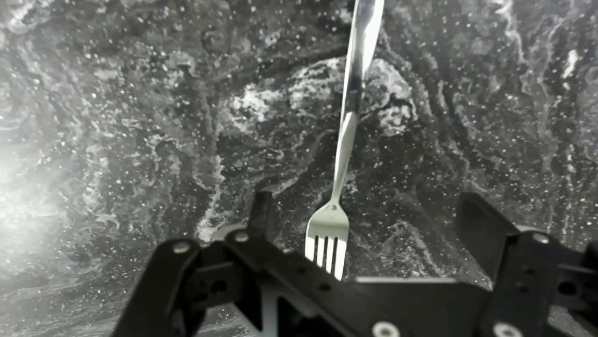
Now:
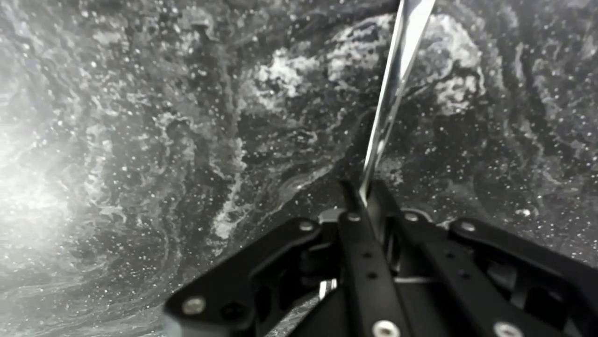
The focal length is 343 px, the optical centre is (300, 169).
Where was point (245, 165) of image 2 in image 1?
[223, 178]
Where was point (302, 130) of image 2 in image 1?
[270, 149]
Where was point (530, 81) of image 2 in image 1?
[452, 109]
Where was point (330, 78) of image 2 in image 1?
[292, 107]
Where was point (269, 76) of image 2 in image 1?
[242, 105]
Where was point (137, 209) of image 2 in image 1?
[129, 216]
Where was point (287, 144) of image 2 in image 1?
[259, 160]
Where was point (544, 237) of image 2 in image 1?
hidden
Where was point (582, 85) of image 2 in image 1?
[493, 112]
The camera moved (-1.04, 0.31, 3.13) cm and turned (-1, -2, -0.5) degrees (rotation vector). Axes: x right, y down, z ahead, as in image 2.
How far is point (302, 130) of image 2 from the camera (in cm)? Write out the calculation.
In image 1: (270, 149)
Lens distortion: small
Corrected for the turn = (270, 149) rotated by (1, 2, 0.5) degrees = (282, 143)
Shift in x = 282 - 302 = -20 px
Pixels from centre = 282 - 300 = -18 px
Depth = (focal length * move right - pixels from centre * move ahead) / shift = (343 * (-1.04) - (-18) * 3.13) / (-20) = (-356.72 - (-56.34)) / (-20) = -300.38 / (-20) = 15.0 cm
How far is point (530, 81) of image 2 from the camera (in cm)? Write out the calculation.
In image 1: (452, 109)
Lens distortion: small
Corrected for the turn = (452, 109) rotated by (1, 2, 0.5) degrees = (468, 103)
Shift in x = 468 - 530 = -62 px
Pixels from centre = 468 - 300 = 168 px
Depth = (focal length * move right - pixels from centre * move ahead) / shift = (343 * (-1.04) - 168 * 3.13) / (-62) = (-356.72 - 525.84) / (-62) = -882.56 / (-62) = 14.2 cm
